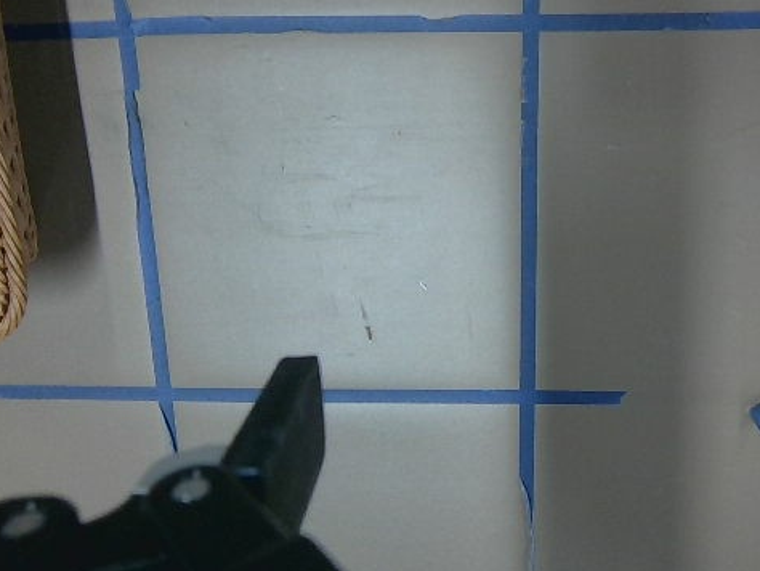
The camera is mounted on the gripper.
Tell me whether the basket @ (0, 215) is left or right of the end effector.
left
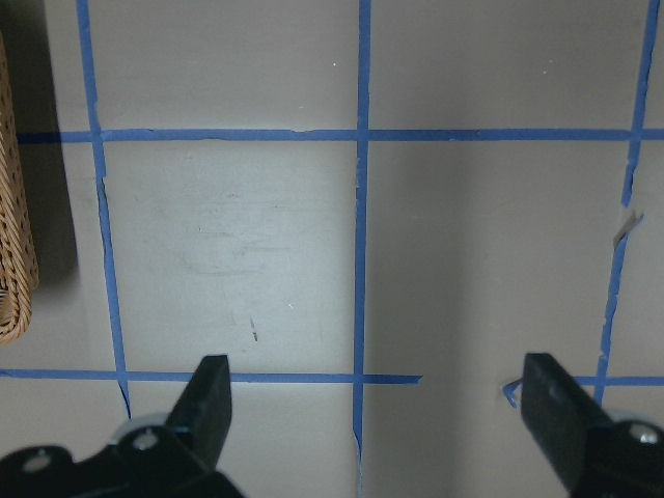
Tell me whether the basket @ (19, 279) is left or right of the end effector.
left
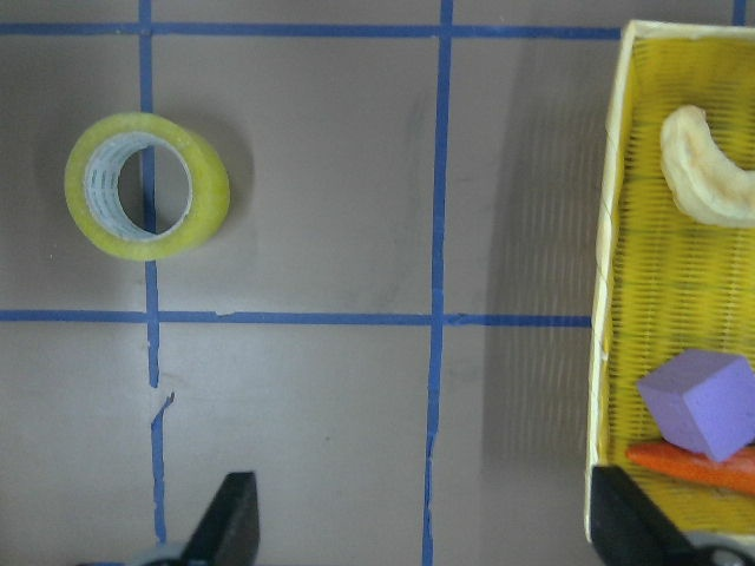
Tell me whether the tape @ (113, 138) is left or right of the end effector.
left
